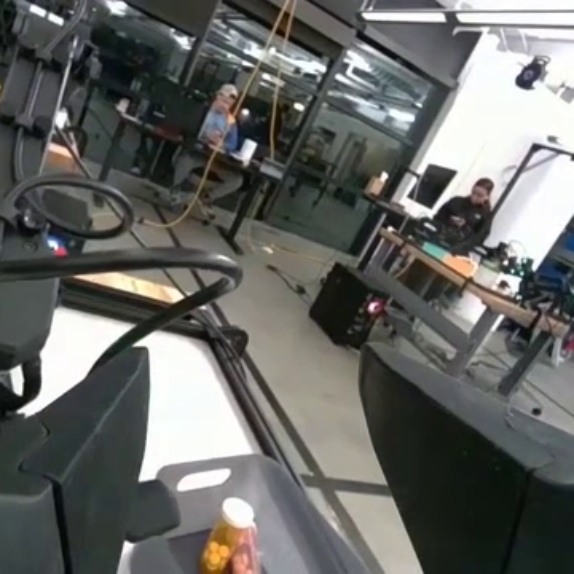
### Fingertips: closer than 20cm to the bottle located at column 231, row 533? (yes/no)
No

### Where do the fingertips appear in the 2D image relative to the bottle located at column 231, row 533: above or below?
Above

